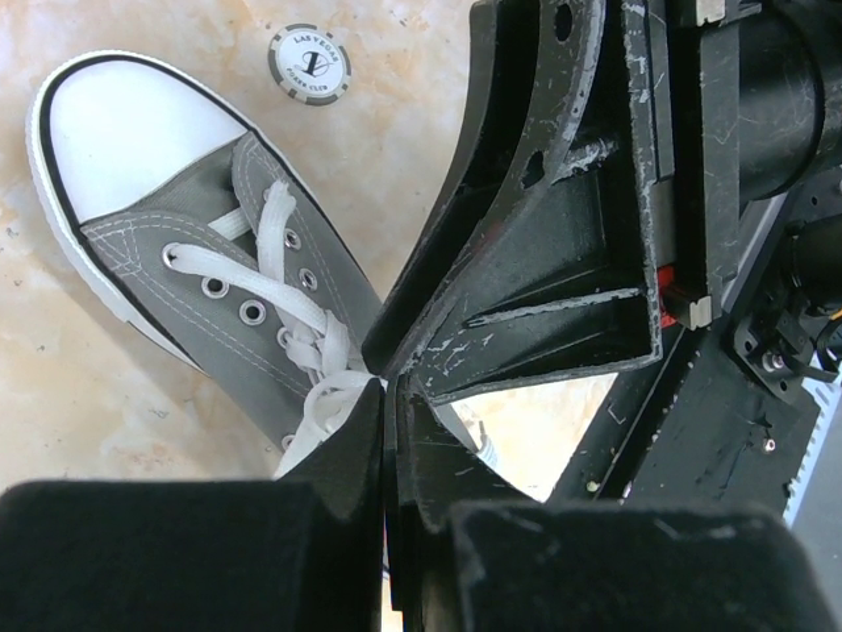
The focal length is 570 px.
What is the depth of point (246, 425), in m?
0.24
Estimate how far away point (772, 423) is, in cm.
36.9
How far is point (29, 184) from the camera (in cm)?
21.8
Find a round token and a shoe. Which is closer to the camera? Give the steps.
Round token: at (309, 62), depth: about 27.0 cm
Shoe: at (201, 244), depth: about 19.6 cm
Comparison: 19.6 < 27.0
Closer: shoe
